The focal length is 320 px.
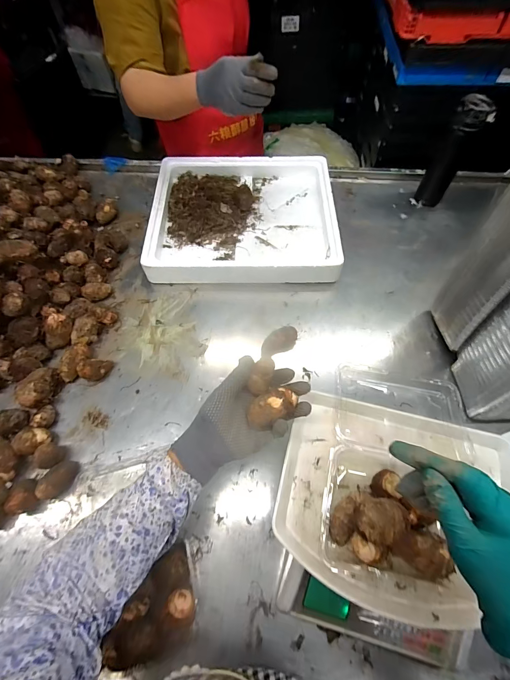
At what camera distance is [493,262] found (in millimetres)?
490

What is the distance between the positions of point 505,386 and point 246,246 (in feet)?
1.880

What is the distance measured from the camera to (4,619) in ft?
0.891

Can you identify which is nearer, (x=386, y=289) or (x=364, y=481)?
(x=364, y=481)

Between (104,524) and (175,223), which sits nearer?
(104,524)

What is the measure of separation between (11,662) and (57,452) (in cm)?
34.4

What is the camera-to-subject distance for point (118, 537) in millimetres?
320

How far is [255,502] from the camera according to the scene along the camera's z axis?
0.515m

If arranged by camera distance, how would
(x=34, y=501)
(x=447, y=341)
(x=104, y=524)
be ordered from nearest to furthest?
1. (x=104, y=524)
2. (x=34, y=501)
3. (x=447, y=341)

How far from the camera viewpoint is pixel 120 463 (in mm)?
542

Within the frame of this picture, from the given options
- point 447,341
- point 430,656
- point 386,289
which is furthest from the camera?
point 386,289

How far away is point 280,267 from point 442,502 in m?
0.524

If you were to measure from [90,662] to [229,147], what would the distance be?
108.5 cm

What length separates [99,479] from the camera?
531 millimetres

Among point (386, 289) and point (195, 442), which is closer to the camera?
point (195, 442)

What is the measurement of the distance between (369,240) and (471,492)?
67.1 centimetres

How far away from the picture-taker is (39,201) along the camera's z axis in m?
0.720

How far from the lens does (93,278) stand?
2.320ft

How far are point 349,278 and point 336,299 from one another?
74 millimetres

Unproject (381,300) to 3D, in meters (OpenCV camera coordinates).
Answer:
(0.281, -0.087, 0.704)

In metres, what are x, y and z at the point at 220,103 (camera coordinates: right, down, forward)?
(-0.066, -0.449, 0.599)

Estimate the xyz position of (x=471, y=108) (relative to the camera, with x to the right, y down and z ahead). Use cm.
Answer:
(45.2, -48.3, 65.7)

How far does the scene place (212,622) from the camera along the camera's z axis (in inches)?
17.48
